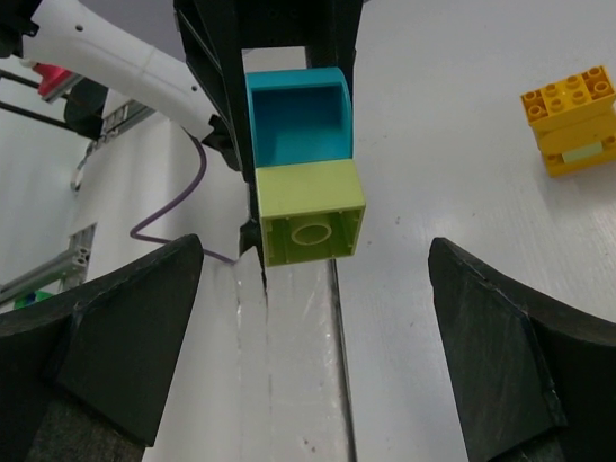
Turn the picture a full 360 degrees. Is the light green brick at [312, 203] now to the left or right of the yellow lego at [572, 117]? Left
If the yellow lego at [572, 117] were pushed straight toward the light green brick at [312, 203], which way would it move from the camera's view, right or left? Left
